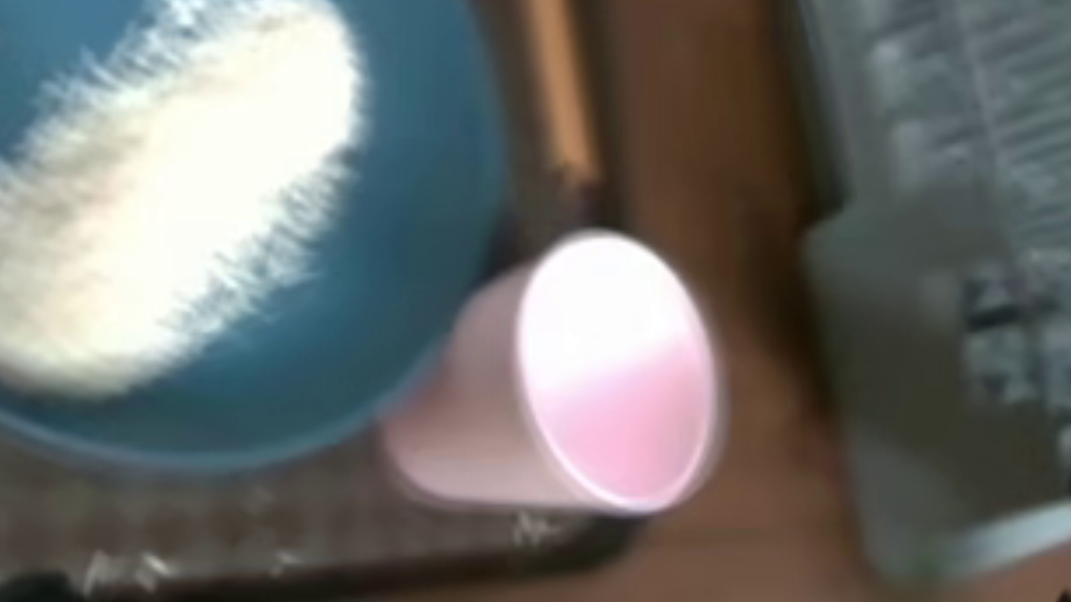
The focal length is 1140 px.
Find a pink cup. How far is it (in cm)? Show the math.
Position in the image: (558, 414)
Endpoints: (443, 362), (719, 379)
Apparent span = √((719 − 443)² + (379 − 362)²) = 277 px
Real span ≈ 8.2 cm
Distance = focal length × real span / apparent span = 1140 × 8.2 / 277 = 33.7 cm
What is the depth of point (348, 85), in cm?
36.8
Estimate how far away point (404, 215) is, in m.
0.354
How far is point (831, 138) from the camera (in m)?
0.552
